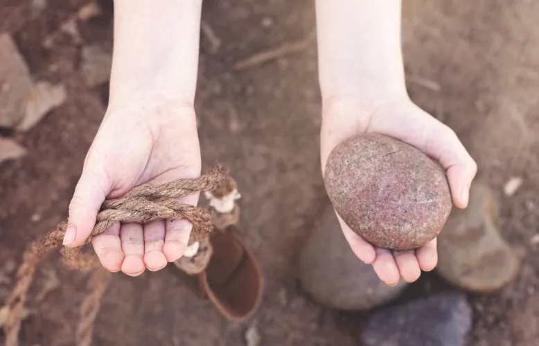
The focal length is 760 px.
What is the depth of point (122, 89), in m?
0.613
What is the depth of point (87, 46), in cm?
80.5
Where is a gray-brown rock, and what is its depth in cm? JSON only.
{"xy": [388, 192], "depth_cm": 56.3}
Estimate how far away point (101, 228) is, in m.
0.513
